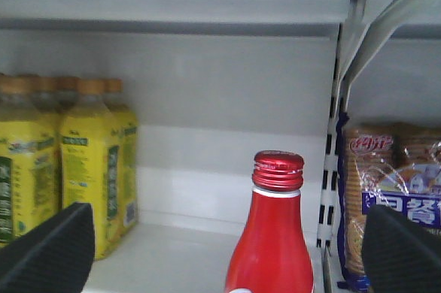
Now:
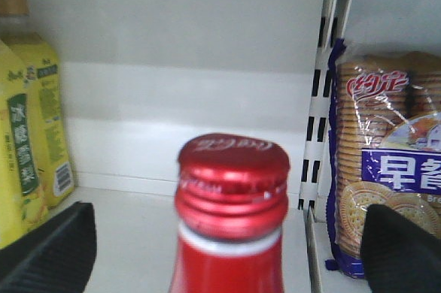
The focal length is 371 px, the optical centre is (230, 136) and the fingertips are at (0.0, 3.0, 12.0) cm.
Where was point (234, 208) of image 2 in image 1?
[280, 175]
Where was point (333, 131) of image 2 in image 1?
[341, 178]
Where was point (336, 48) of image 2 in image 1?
[342, 118]
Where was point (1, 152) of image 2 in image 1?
[100, 185]
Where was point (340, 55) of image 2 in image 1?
[345, 124]
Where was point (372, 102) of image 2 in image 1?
[369, 157]
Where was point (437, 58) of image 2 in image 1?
[414, 126]
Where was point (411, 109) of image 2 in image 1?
[396, 162]
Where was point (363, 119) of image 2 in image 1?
[363, 169]
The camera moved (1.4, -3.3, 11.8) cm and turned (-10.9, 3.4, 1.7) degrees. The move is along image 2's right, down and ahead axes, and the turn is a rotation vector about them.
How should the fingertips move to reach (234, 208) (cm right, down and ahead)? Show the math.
Match in image 1: (280, 175)
Lens distortion: small
With the camera's turn undone = (280, 175) rotated by (10.9, -3.4, -1.7) degrees = (258, 103)
Disparity in y = 103 - 208 = -105 px
Pixels from centre = 103 - 136 = -33 px
Depth = (focal length * move down - pixels from centre * move ahead) / disparity = (371 * (-3.3) - (-33) * 11.8) / (-105) = (-1224.3 - (-389.4)) / (-105) = -834.9 / (-105) = 8.0 cm
Right of the camera = (x - centre x) * depth / focal length = (234 - 230) * 8.0 / 371 = 0.1 cm
Down from the camera = (y - centre y) * depth / focal length = (208 - 136) * 8.0 / 371 = 1.6 cm
Offset = (right, down, depth) - fingertips = (0.1, 1.6, 8.0) - (0.0, 3.0, 12.0) = (0.1, -1.4, -4.0) cm
Between the fingers? no
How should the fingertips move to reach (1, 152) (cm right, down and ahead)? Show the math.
Match in image 1: (100, 185)
Lens distortion: small
With the camera's turn undone = (100, 185) rotated by (10.9, -3.4, -1.7) degrees = (76, 119)
Disparity in x = 76 - 1 = 75 px
Pixels from centre = 76 - 230 = -154 px
Depth = (focal length * move right - pixels from centre * move ahead) / disparity = (371 * 1.4 - (-154) * 11.8) / 75 = (519.4 - (-1817.2)) / 75 = 2336.6 / 75 = 31.2 cm
Right of the camera ~ -19.0 cm
Down from the camera ~ 1.4 cm
Offset = (right, down, depth) - fingertips = (-19.0, 1.4, 31.2) - (0.0, 3.0, 12.0) = (-19.0, -1.6, 19.2) cm
Between the fingers? no
